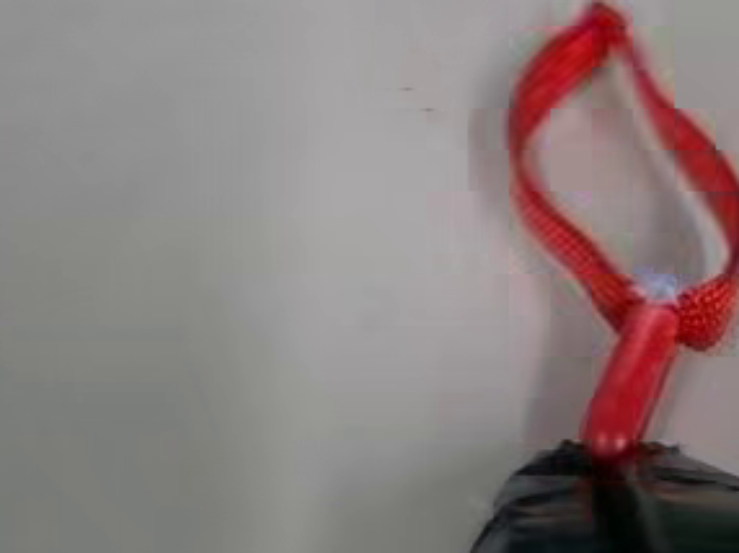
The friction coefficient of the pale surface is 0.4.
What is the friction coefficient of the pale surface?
0.4

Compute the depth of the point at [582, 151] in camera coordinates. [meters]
I'd estimate 0.126 m.

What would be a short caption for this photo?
Red strap loop on a black item

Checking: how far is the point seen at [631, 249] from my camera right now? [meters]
Around 0.116 m.

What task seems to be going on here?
Unclear, maybe approaching an object to grasp

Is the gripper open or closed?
No gripper is visible in the photo, so it can't be told.

